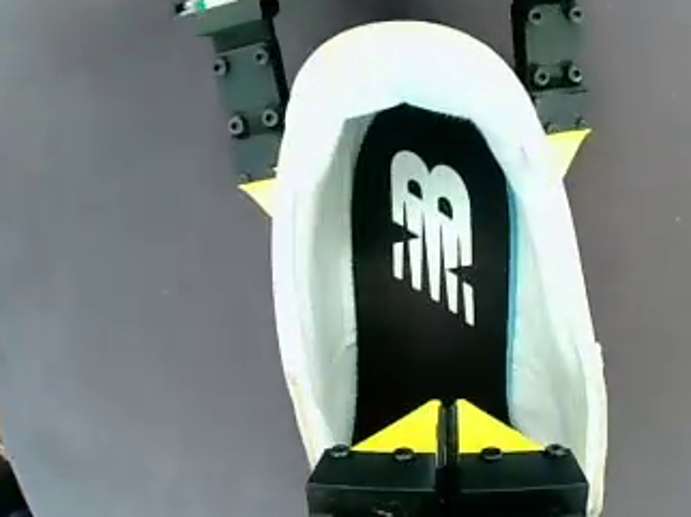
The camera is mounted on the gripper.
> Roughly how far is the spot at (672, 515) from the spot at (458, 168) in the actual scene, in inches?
Around 9.4 inches.
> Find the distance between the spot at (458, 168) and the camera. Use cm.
Around 14.2 centimetres.
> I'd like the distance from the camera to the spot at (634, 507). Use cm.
Around 18.6 centimetres.
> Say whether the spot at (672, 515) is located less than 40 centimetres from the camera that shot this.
Yes.
